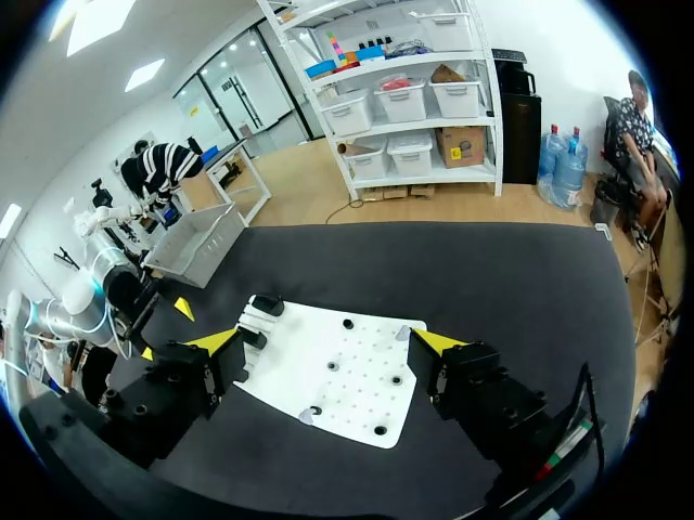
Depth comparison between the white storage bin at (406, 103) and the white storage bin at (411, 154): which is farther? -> the white storage bin at (411, 154)
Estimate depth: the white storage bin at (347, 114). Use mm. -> approximately 1213 millimeters
